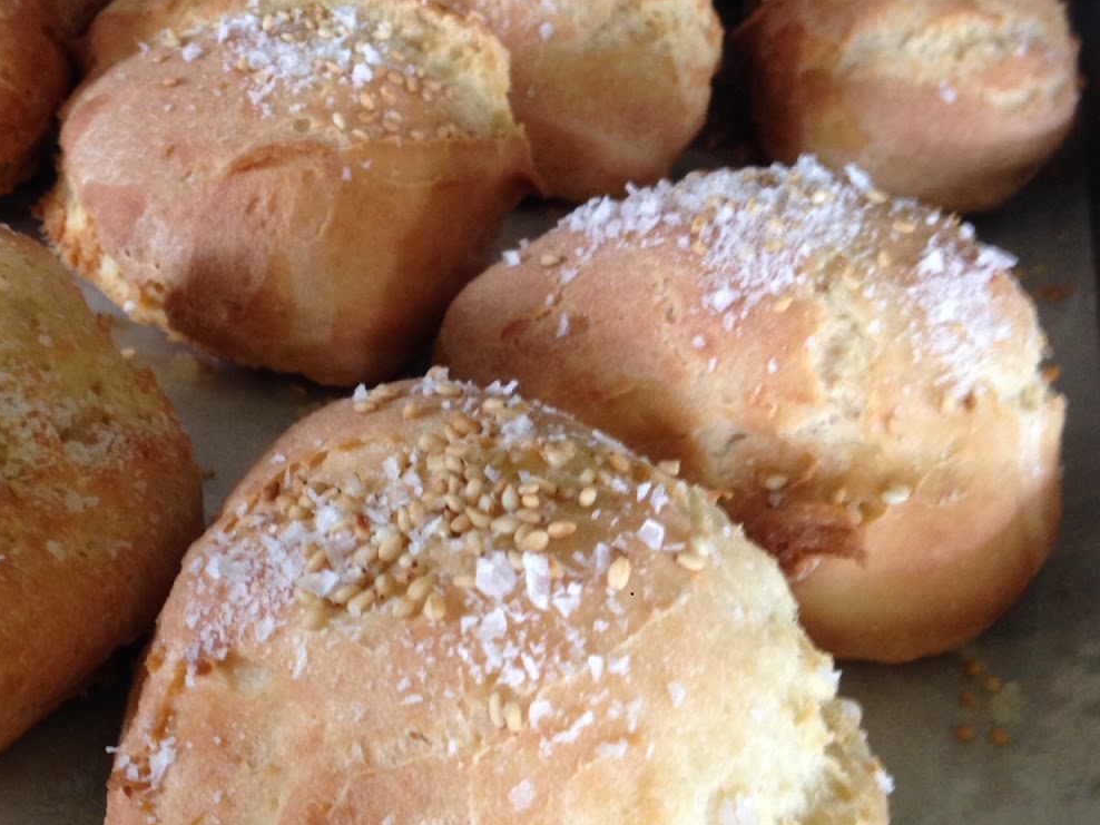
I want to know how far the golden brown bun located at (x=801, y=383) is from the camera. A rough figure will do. Around 21 cm.
